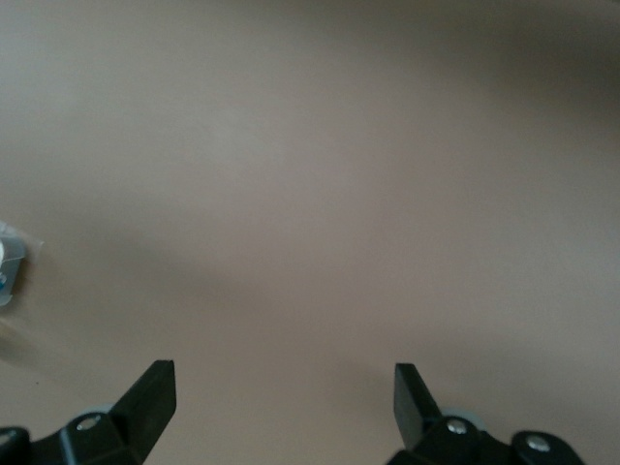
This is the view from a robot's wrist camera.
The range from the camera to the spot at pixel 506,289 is 14.9 in.
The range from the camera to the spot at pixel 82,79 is 18.1 in.
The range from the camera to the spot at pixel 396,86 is 15.6 in.
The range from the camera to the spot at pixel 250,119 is 16.7 in.
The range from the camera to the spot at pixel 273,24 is 16.5 in.
